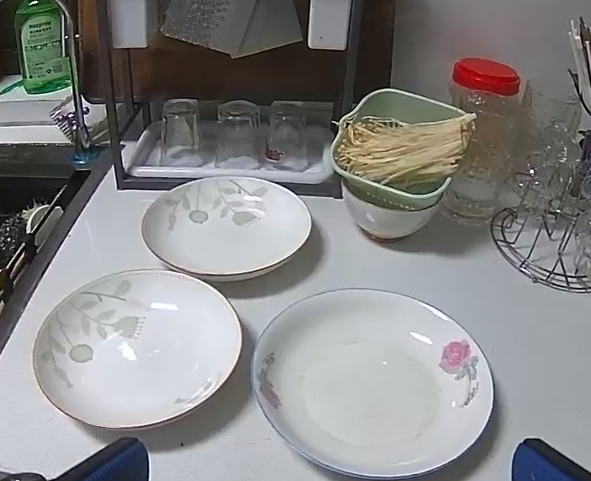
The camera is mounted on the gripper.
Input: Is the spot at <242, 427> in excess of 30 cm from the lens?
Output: Yes.
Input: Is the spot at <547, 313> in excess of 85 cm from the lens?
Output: No.
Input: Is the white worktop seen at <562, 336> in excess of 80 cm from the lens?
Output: No.
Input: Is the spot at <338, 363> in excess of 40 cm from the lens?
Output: Yes.
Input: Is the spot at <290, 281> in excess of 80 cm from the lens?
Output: No.
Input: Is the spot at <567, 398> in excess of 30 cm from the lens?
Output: Yes.
